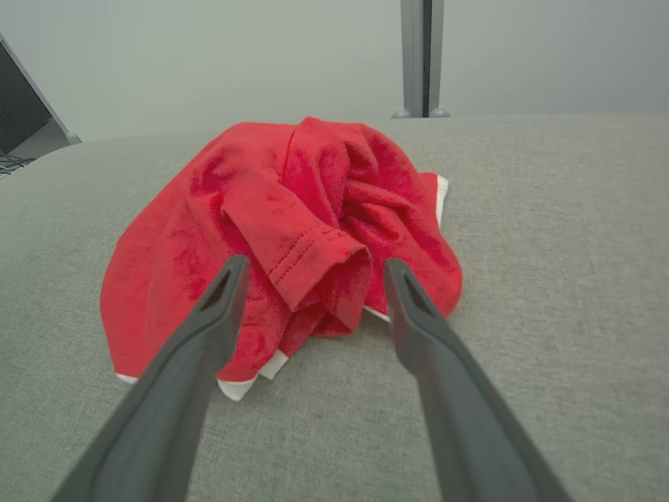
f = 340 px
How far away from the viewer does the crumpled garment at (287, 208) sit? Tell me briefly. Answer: Along the camera's viewing axis, the crumpled garment at (287, 208) is 14.3cm out.
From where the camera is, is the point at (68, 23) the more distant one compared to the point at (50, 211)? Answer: yes
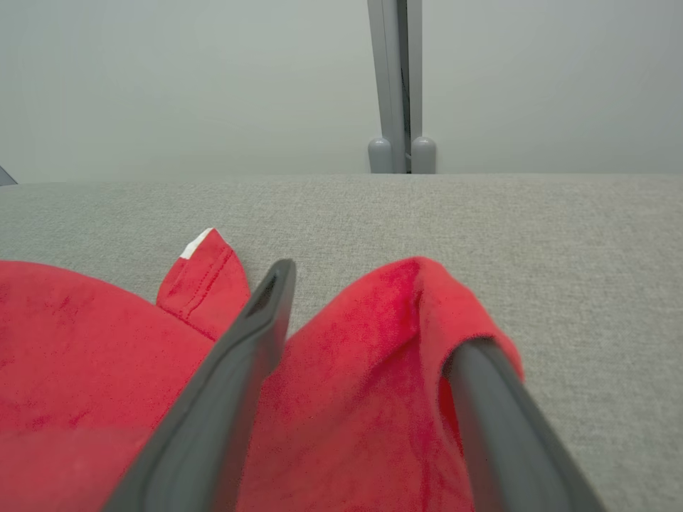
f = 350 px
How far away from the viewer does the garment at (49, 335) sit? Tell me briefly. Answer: Along the camera's viewing axis, the garment at (49, 335) is 16.3cm out.
